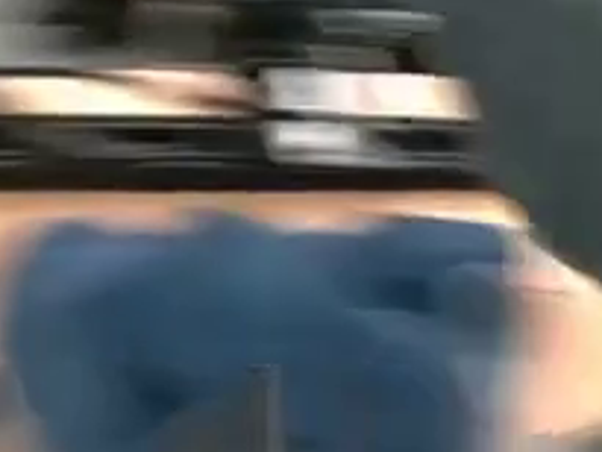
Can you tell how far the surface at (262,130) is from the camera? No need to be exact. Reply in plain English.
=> The camera is 0.67 m from the surface at (262,130).
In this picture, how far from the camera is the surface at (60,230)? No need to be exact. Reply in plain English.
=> Estimated at 0.53 m.
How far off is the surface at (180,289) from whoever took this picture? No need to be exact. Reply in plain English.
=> Approximately 0.47 m.
